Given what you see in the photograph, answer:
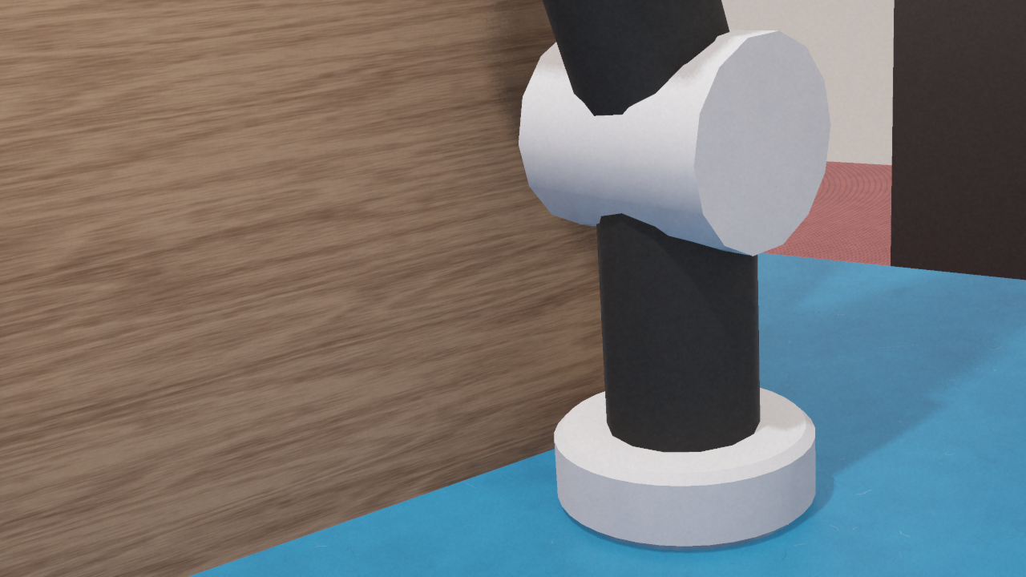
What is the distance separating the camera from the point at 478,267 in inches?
24.29

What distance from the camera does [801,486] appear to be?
56.8 cm

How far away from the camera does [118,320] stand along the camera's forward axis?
20.64 inches

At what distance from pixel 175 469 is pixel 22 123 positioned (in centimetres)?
15.3

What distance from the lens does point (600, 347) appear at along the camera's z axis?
0.669 meters

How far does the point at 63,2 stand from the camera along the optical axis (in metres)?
0.488

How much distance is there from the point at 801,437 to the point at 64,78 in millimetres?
330

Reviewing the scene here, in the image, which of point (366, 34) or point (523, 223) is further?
point (523, 223)

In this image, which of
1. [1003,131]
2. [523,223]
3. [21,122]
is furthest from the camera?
[1003,131]

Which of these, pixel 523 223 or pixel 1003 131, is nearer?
pixel 523 223

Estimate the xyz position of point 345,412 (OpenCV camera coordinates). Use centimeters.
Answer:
(-7.4, 5.4, 59.2)

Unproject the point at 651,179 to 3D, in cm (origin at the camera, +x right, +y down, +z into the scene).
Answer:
(5.3, -4.2, 51.8)

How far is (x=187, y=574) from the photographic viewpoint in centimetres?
56.4

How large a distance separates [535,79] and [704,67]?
8.6cm

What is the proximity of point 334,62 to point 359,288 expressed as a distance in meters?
0.098

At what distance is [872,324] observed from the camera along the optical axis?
0.809 metres

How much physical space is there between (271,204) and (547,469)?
0.191 metres

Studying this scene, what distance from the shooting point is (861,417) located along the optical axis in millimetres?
676

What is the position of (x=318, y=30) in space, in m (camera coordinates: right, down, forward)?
(-0.079, -0.105, 0.548)

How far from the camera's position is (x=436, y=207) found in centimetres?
59.7

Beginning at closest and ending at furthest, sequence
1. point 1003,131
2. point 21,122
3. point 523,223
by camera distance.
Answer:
point 21,122 < point 523,223 < point 1003,131

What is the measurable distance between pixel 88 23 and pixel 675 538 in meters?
0.305
